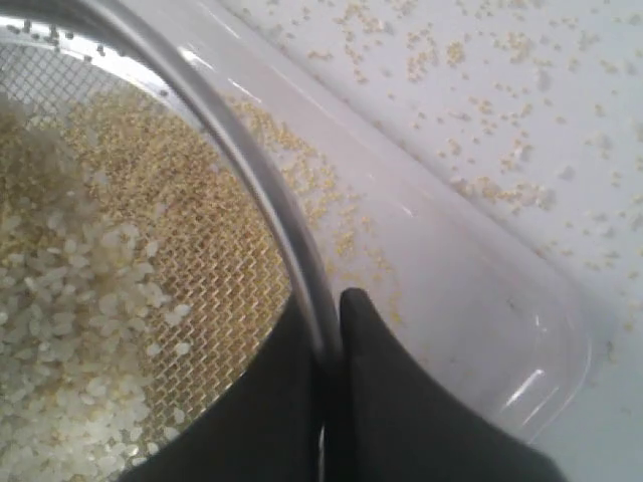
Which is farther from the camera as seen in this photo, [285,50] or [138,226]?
[285,50]

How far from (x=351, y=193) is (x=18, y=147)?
0.106 meters

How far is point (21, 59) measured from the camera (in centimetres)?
13.9

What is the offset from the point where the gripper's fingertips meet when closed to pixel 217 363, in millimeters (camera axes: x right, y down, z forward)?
(-29, 10, 22)

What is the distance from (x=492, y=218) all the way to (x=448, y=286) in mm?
29

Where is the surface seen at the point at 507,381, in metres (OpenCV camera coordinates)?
(0.067, 0.058, 0.178)

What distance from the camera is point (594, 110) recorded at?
0.567 feet

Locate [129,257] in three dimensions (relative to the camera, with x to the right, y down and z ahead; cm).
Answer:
(-5.5, 1.1, 14.3)

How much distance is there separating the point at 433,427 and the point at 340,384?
0.97 inches

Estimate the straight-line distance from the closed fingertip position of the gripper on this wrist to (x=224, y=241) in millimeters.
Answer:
44

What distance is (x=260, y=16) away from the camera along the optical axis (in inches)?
7.32

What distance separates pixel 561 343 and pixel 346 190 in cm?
9.3

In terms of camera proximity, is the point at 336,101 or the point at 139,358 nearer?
the point at 139,358

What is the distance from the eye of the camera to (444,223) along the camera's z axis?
0.178 metres

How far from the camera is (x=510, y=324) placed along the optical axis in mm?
176

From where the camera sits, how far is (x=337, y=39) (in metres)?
0.183

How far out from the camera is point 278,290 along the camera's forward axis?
14.4cm

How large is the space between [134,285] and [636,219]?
6.52 inches

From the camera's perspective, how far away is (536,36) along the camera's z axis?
175 millimetres

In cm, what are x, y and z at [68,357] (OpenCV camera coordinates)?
(-7.2, 4.0, 14.3)

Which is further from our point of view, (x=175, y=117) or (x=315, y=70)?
(x=315, y=70)

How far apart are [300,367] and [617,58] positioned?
15.7cm

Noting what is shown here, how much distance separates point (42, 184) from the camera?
0.144 metres

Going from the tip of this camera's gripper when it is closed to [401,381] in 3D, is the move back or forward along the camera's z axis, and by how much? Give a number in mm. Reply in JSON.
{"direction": "back", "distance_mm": 37}

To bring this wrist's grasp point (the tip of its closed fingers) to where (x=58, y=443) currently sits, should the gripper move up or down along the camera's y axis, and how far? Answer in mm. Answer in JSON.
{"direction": "down", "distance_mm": 33}
